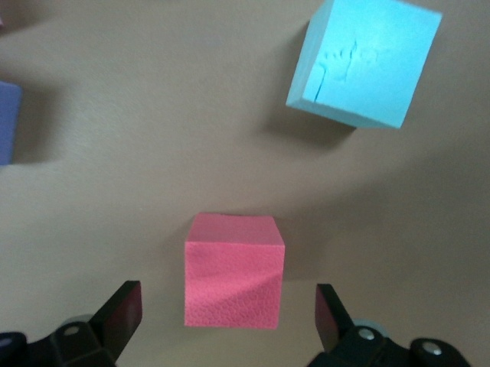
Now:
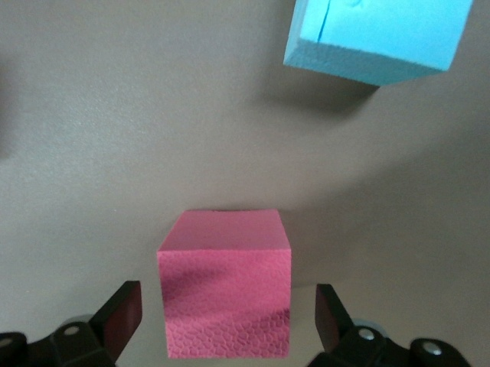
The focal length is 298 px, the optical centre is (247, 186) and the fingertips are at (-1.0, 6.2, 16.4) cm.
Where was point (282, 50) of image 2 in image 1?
[285, 95]
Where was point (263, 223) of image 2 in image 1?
[262, 226]
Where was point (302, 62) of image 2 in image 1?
[301, 107]
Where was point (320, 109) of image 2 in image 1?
[311, 141]
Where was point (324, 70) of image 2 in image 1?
[316, 113]
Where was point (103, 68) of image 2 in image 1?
[144, 95]
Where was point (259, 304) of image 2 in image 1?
[258, 286]
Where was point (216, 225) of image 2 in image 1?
[226, 225]
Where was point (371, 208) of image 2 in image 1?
[346, 219]
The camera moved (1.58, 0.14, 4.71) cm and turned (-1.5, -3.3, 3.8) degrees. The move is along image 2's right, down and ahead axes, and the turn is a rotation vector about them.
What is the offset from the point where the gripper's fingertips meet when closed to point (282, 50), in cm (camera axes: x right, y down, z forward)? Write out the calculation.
In image 1: (285, 95)
Lens distortion: small
Corrected for the turn = (285, 95) rotated by (1.5, 3.3, -3.8) degrees = (296, 83)
Parallax in y = 83 - 50 = 33 px
Pixels from centre = 83 - 186 = -103 px
Depth = (focal length · move down - pixels from centre · move ahead) / parallax = (298 · 0.14 - (-103) · 4.71) / 33 = (41.72 - (-485.13)) / 33 = 526.85 / 33 = 16.0 cm
Right of the camera = (x - centre x) · depth / focal length = (282 - 247) · 16.0 / 298 = 1.9 cm
Down from the camera = (y - centre y) · depth / focal length = (50 - 186) · 16.0 / 298 = -7.3 cm
Offset = (right, down, depth) - fingertips = (1.9, -7.3, 16.0) - (-1.0, 6.2, 16.4) = (2.9, -13.5, -0.4) cm
Between the fingers? no
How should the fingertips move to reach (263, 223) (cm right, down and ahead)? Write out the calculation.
In image 1: (262, 226)
Lens distortion: small
Corrected for the turn = (262, 226) rotated by (1.5, 3.3, -3.8) degrees = (282, 217)
Parallax in x = 282 - 263 = 19 px
Pixels from centre = 282 - 247 = 35 px
Depth = (focal length · move right - pixels from centre · move ahead) / parallax = (298 · 1.58 - 35 · 4.71) / 19 = (470.84 - 164.85) / 19 = 305.99 / 19 = 16.1 cm
Right of the camera = (x - centre x) · depth / focal length = (263 - 247) · 16.1 / 298 = 0.9 cm
Down from the camera = (y - centre y) · depth / focal length = (223 - 186) · 16.1 / 298 = 2.0 cm
Offset = (right, down, depth) - fingertips = (0.9, 2.0, 16.1) - (-1.0, 6.2, 16.4) = (1.9, -4.2, -0.3) cm
Between the fingers? no
